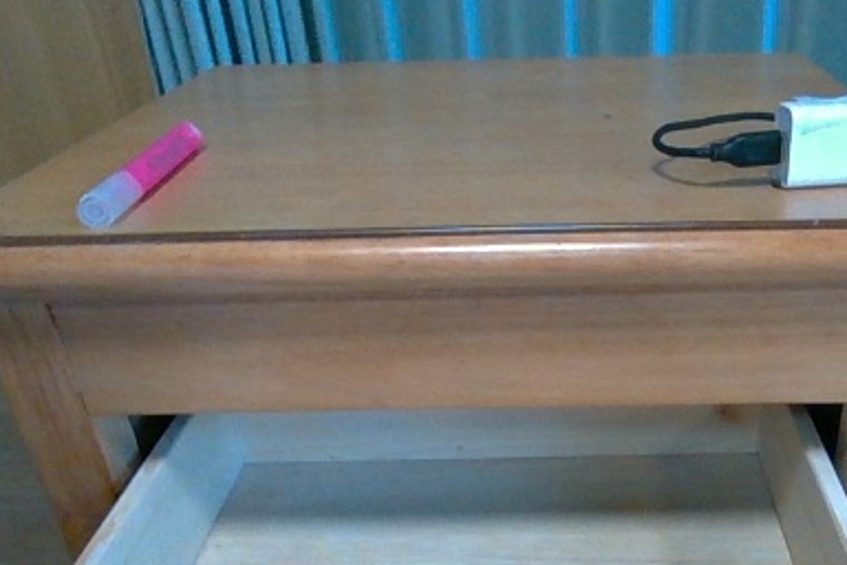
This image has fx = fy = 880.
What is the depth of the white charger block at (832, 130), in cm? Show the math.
Physical size ≈ 3.9 cm
Edges: (832, 98), (832, 184)
Size in pixels = 184 − 98 = 86 px
Depth = focal length × physical size / size in pixels = 880 × 3.9 / 86 = 39.9 cm
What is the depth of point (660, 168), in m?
0.448
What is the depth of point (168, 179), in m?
0.451
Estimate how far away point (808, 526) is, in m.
0.454
